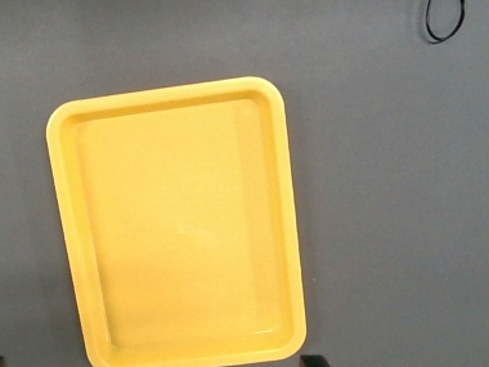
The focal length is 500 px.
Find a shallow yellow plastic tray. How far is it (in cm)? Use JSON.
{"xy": [276, 133], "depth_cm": 54.7}
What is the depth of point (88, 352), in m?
0.606
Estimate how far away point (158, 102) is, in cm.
55.1
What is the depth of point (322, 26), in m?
0.553
